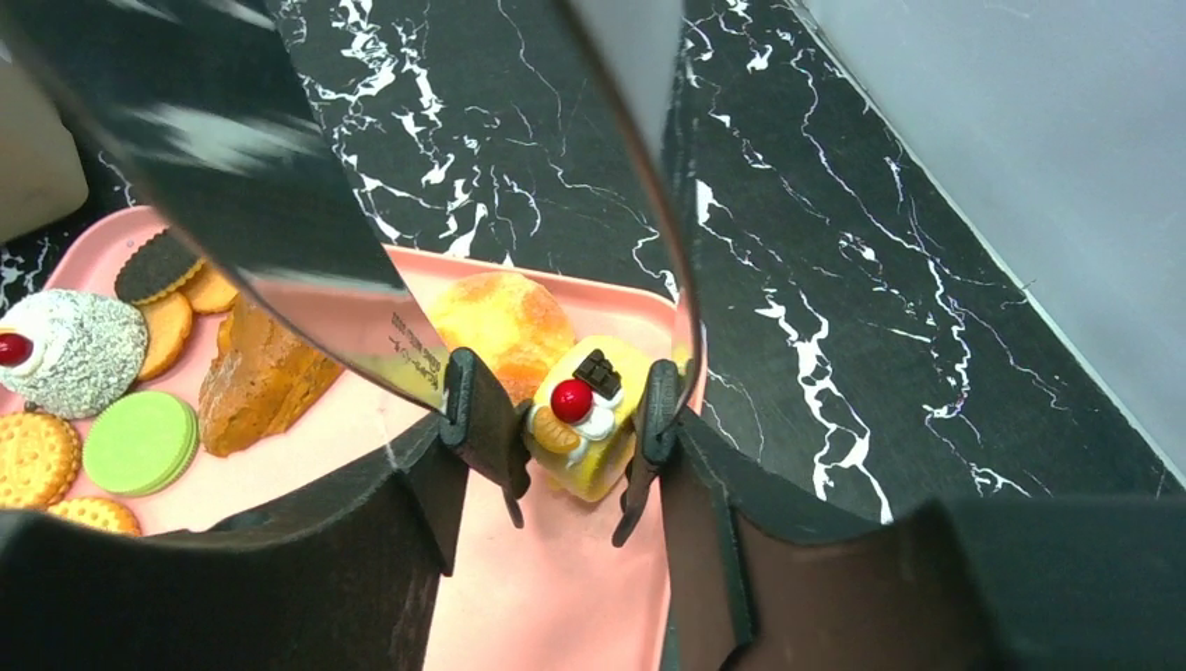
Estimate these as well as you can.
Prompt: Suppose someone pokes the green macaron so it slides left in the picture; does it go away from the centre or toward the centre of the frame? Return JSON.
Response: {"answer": "away from the centre"}

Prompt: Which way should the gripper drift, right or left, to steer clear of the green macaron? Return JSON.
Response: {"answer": "right"}

